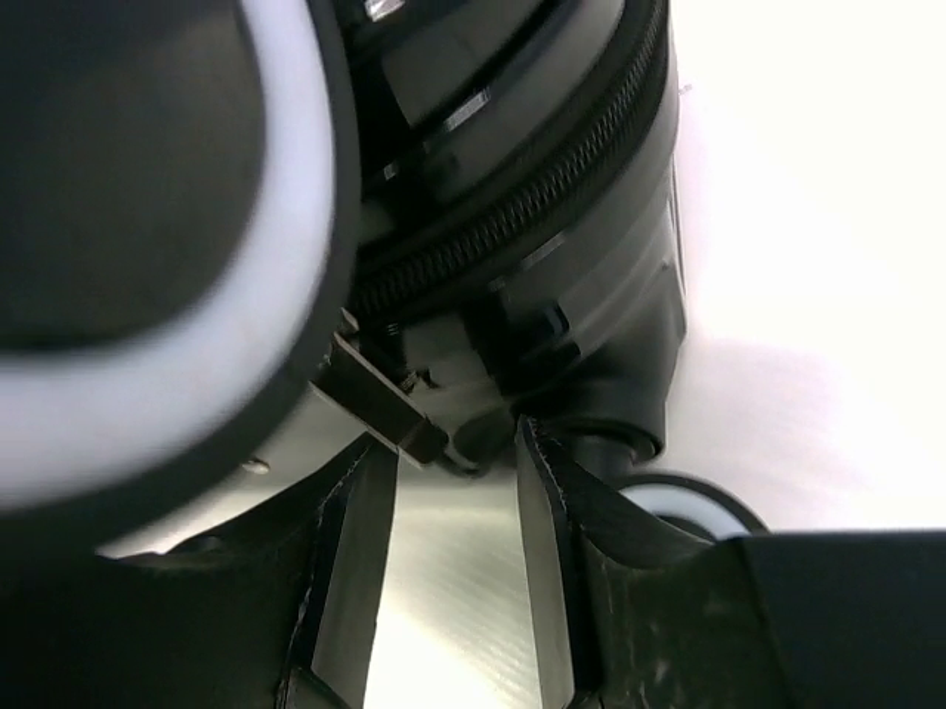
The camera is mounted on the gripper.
> On which side should I place a label so it sits over the caster wheel at (695,505), left or right?
right
> A scanner reads this picture one horizontal line at a time, beginning with the bottom line. Which of the caster wheel at (695,505) or the zipper track at (609,133) does it reach first?
the caster wheel
> Pulling the caster wheel at (695,505) toward the side edge of the photo it's closest to: right or left?
right
